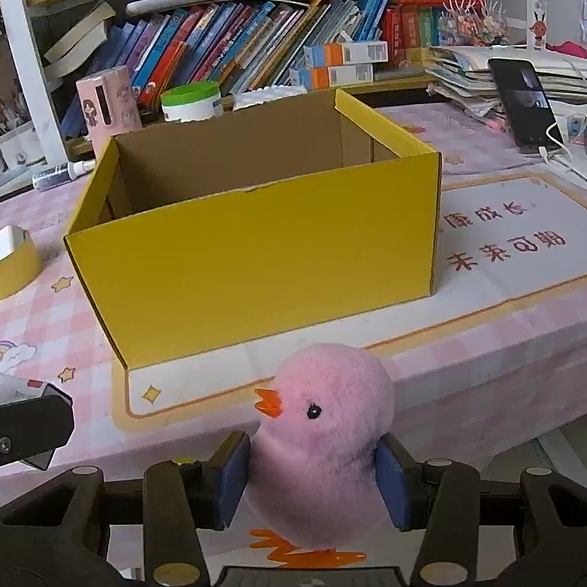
- Check the length of the pink plush chick at (327, 406).
A. 13.8 centimetres B. 6.3 centimetres
- B
- Set the gripper width for the pink plush chick at (327, 406): how wide is it?
A. 2.1 centimetres B. 3.6 centimetres C. 1.2 centimetres
- B
- Range to the pink plush chick at (327, 406)?
A. 12.6 centimetres B. 8.4 centimetres
- A
